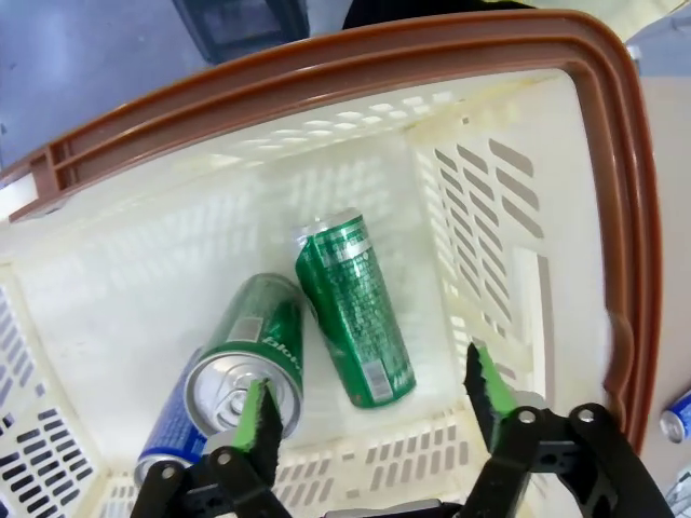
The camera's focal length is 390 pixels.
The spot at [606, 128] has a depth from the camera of 7 centimeters.
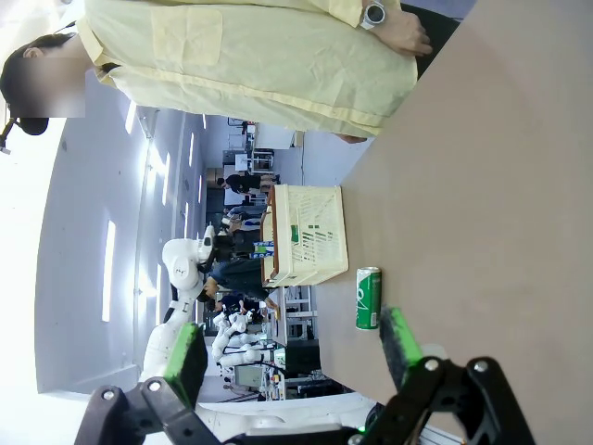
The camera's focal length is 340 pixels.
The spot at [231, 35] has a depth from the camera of 50 centimeters.
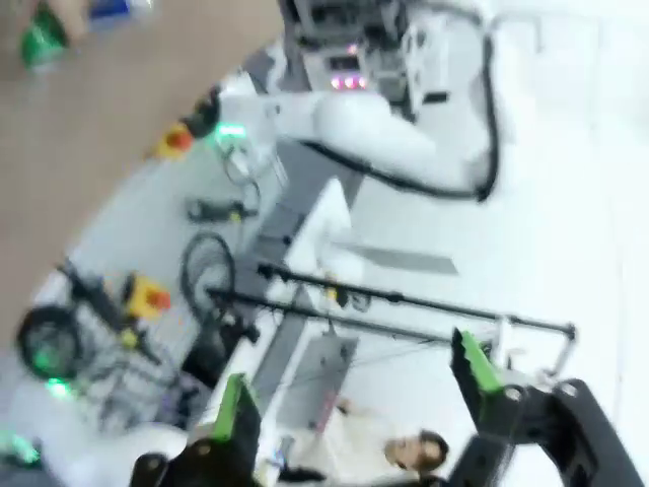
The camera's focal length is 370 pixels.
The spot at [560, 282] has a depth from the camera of 237 centimeters.
